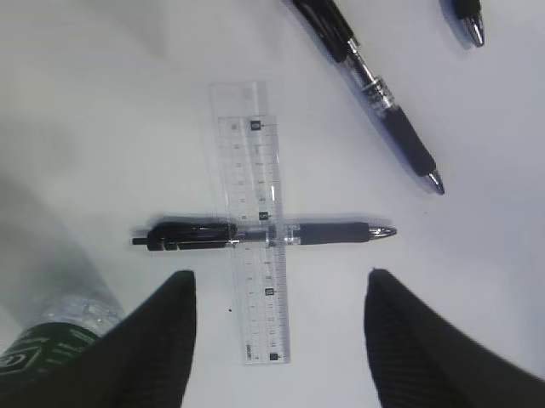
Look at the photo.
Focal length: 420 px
If this photo were flipped upside down, would the ruler near (249, 138) appear below the black pen near (470, 13)? no
Which one, the ruler near (249, 138) or the black pen near (470, 13), is not the leftmost of the two? the black pen
With the camera turned upside down around its lens axis, which side of the ruler near (249, 138) would the black pen near (470, 13) be on, left or right? left
